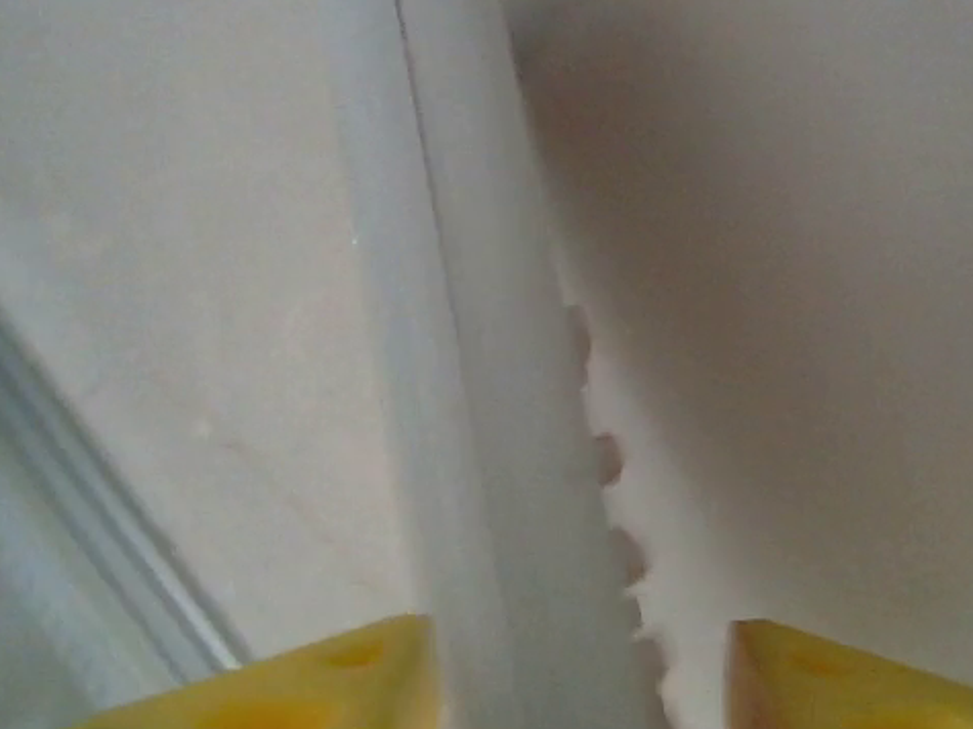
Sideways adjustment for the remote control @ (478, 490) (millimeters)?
11mm left
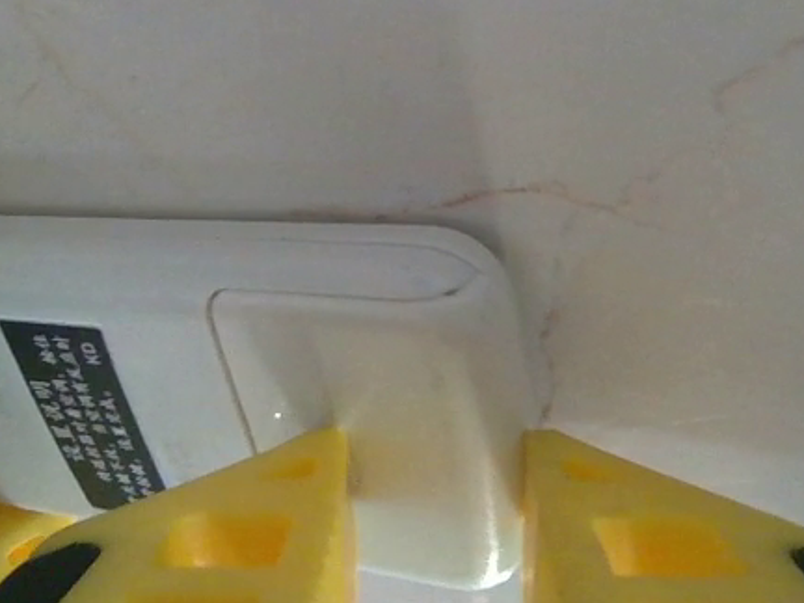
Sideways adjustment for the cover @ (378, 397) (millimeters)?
8mm left
